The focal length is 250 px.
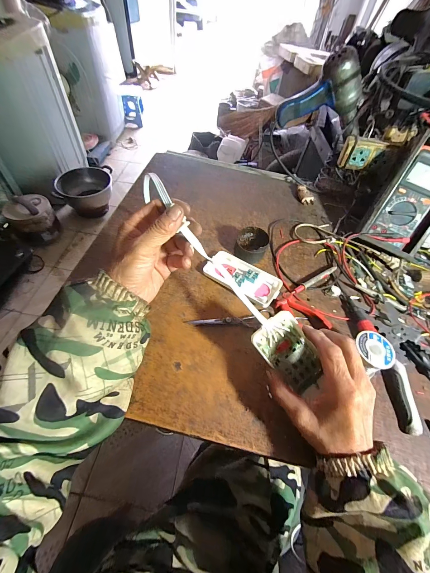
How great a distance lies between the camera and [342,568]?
0.819 feet

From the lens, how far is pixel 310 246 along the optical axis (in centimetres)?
51.4

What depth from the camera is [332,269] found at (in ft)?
1.542

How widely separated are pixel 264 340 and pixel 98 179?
5.219 feet

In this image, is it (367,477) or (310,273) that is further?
(310,273)

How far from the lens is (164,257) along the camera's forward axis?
320mm

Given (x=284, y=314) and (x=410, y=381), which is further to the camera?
(x=410, y=381)

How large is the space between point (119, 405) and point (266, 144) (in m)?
1.909

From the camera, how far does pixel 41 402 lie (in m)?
0.240

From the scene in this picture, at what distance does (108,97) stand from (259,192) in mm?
1983

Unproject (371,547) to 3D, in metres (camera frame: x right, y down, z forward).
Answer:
(0.141, 0.236, 0.233)

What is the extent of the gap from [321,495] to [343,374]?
0.124 metres

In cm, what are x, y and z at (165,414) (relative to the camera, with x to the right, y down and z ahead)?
(-6.1, 15.8, 30.9)

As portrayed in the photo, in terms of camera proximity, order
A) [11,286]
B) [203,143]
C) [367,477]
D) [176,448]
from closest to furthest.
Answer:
1. [367,477]
2. [176,448]
3. [11,286]
4. [203,143]

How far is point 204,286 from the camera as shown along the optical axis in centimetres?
42.6

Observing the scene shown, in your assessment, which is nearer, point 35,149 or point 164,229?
point 164,229

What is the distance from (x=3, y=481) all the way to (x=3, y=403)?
0.065 meters

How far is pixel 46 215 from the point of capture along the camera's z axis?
51.59 inches

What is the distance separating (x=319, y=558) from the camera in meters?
0.276

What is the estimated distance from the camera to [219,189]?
584 millimetres

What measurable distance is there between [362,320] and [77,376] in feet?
1.325

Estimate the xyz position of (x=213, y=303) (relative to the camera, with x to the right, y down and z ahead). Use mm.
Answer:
(-3, 28, 409)

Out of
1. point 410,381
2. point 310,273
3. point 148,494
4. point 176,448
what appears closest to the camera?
point 410,381
